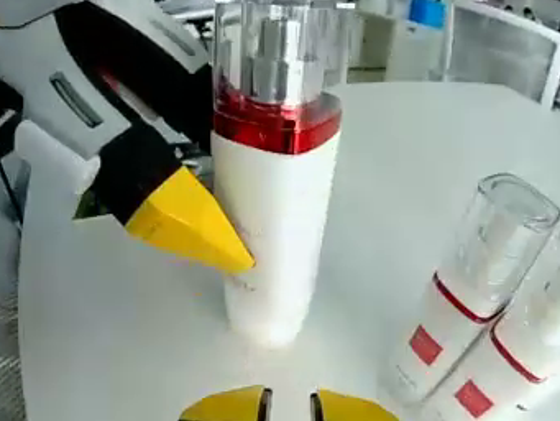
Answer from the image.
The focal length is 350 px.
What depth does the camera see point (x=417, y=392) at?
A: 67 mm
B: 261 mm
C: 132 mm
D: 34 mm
C: 132 mm
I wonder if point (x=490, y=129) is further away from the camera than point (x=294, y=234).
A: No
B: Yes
B: Yes
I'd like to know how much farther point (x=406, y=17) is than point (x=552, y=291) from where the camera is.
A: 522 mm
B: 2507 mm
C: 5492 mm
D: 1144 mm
B: 2507 mm
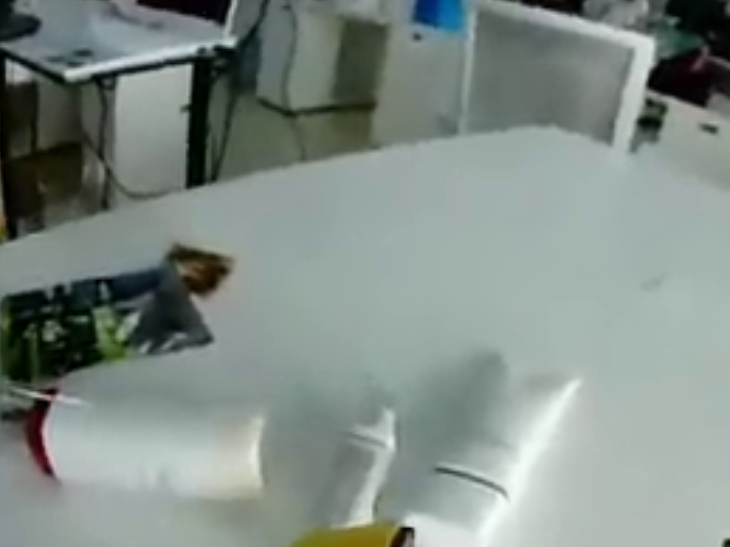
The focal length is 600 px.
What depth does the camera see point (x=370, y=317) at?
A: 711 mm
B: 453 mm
B: 453 mm
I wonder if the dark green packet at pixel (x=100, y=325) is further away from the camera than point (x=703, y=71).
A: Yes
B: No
B: No
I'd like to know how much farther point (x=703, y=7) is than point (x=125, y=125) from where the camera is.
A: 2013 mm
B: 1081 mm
A: 2013 mm
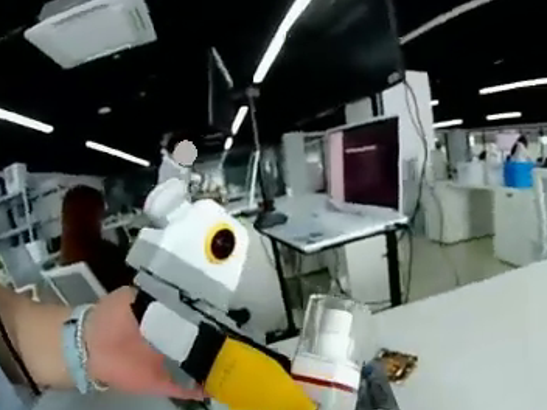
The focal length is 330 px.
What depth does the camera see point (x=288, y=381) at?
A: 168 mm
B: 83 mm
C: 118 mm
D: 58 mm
C: 118 mm
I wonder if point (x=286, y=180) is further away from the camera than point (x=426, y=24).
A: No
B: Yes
B: Yes
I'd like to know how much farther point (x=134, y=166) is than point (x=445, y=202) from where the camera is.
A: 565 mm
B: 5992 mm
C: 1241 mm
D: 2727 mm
C: 1241 mm
